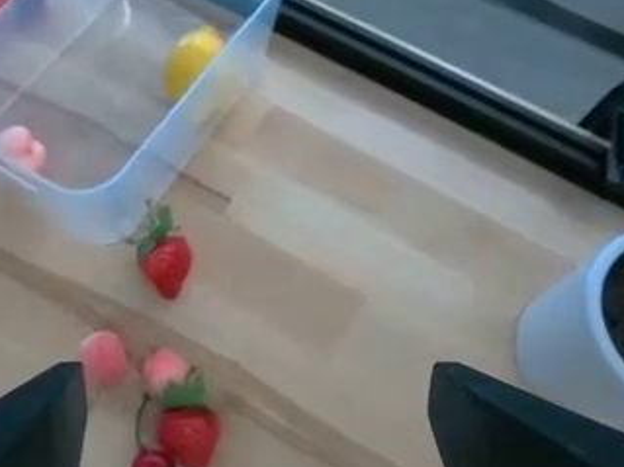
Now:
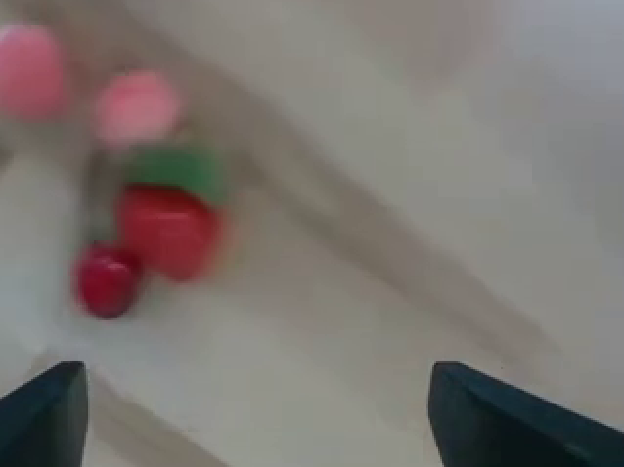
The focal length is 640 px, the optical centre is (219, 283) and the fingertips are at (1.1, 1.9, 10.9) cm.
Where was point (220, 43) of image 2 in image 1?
[208, 334]
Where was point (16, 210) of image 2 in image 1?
[99, 436]
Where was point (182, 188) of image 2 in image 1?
[196, 407]
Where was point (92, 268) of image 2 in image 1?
[142, 463]
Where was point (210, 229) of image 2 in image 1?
[214, 429]
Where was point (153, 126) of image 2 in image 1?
[177, 375]
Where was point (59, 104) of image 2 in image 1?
[122, 373]
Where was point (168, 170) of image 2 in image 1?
[187, 397]
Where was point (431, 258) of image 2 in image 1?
[350, 445]
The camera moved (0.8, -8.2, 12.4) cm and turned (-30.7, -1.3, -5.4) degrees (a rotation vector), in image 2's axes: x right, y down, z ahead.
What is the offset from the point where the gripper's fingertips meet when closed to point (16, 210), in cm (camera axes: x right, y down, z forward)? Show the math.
In image 1: (99, 436)
Lens distortion: small
Without the rotation = (99, 436) rotated by (30.7, 1.3, 5.4) degrees = (114, 73)
Shift in y = 73 - 210 = -137 px
Pixels from centre = 73 - 283 = -210 px
Depth = (focal length · move down - pixels from centre · move ahead) / shift = (640 · (-8.2) - (-210) · 12.4) / (-137) = (-5248 - (-2604)) / (-137) = -2644 / (-137) = 19.3 cm
Right of the camera = (x - centre x) · depth / focal length = (16 - 219) · 19.3 / 640 = -6.1 cm
Down from the camera = (y - centre y) · depth / focal length = (210 - 283) · 19.3 / 640 = -2.2 cm
Offset = (right, down, depth) - fingertips = (-6.1, -2.2, 19.3) - (1.1, 1.9, 10.9) = (-7.2, -4.1, 8.4) cm
Would closing now pinch that exact spot? no
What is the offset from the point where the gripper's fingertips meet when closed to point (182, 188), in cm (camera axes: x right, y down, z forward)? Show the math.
In image 1: (196, 407)
Lens distortion: small
Without the rotation = (196, 407) rotated by (30.7, 1.3, 5.4) degrees = (215, 52)
Shift in y = 52 - 188 = -136 px
Pixels from centre = 52 - 283 = -231 px
Depth = (focal length · move down - pixels from centre · move ahead) / shift = (640 · (-8.2) - (-231) · 12.4) / (-136) = (-5248 - (-2864.4)) / (-136) = -2383.6 / (-136) = 17.5 cm
Right of the camera = (x - centre x) · depth / focal length = (182 - 219) · 17.5 / 640 = -1.0 cm
Down from the camera = (y - centre y) · depth / focal length = (188 - 283) · 17.5 / 640 = -2.6 cm
Offset = (right, down, depth) - fingertips = (-1.0, -2.6, 17.5) - (1.1, 1.9, 10.9) = (-2.1, -4.5, 6.6) cm
Would closing now pinch that exact spot? no
